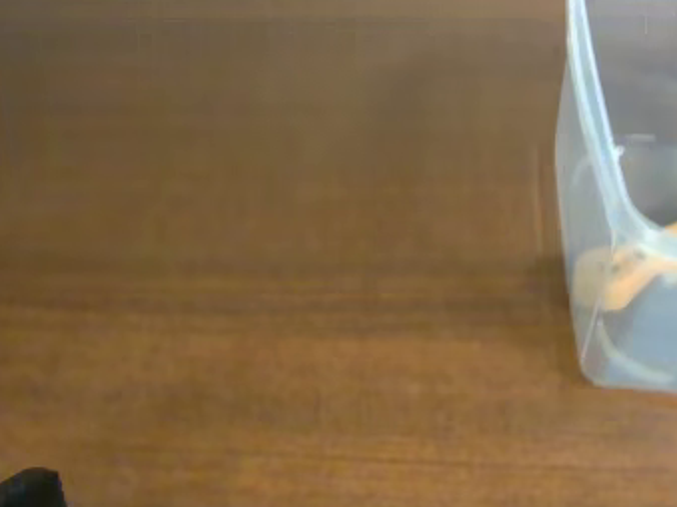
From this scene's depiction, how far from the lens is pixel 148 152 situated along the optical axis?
383mm

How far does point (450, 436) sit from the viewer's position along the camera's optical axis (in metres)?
0.248

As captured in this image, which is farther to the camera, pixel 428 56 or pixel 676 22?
pixel 428 56

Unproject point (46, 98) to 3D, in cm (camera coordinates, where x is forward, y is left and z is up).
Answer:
(42.7, 18.5, 9.8)

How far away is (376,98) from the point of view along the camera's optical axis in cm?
40.2

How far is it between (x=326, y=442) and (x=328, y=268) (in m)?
0.089

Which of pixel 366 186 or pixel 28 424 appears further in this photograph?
pixel 366 186

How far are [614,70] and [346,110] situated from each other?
154mm

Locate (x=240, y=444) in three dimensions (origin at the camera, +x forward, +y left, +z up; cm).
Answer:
(25.4, 3.8, -7.4)

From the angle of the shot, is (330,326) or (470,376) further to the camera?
(330,326)

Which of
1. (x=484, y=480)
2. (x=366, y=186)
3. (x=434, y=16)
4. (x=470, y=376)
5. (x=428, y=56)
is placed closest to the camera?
(x=484, y=480)

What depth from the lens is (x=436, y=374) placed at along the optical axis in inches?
10.52

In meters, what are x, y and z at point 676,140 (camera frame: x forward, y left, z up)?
(0.349, -0.187, 0.063)

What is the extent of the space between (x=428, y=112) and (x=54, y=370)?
0.245m

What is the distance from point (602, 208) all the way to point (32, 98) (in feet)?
1.212

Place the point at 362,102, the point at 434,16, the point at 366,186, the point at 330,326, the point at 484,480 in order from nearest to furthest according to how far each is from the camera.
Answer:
the point at 484,480, the point at 330,326, the point at 366,186, the point at 362,102, the point at 434,16

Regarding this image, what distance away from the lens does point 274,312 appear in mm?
296

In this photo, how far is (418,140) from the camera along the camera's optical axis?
37.2 centimetres

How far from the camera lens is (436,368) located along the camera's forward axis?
0.269 metres

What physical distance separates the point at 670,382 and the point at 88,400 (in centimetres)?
23.4

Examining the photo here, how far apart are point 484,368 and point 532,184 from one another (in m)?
0.120

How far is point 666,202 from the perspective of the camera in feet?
1.053

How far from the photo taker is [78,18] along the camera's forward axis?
0.497 meters
